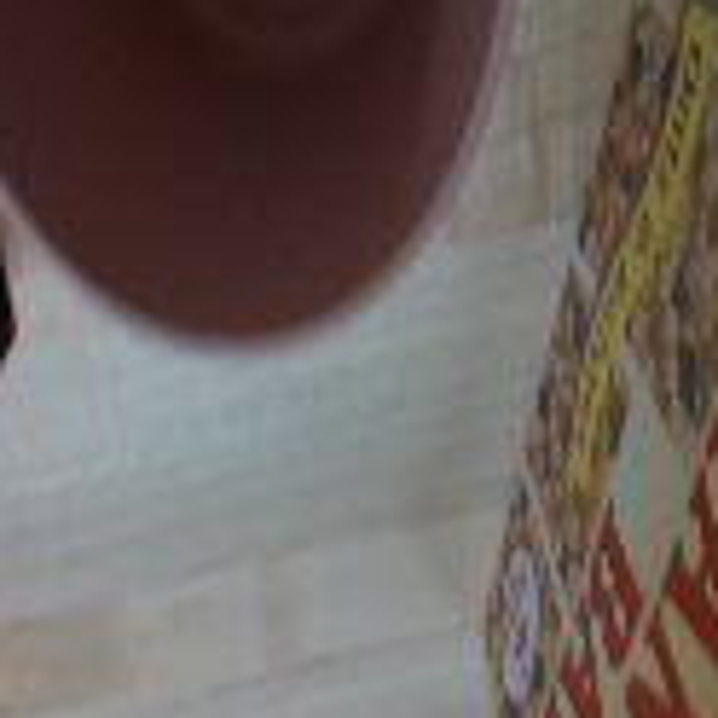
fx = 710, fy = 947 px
### Judging from the image, how far is the surface at x=616, y=605 from the surface at x=286, y=686?
132 mm

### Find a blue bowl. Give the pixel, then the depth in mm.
No blue bowl in this image

### Find the depth of the mug at x=251, y=147.
150 mm

